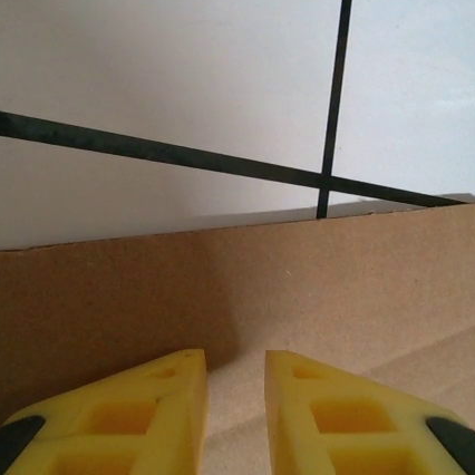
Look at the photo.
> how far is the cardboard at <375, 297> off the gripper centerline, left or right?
1.7 inches right.
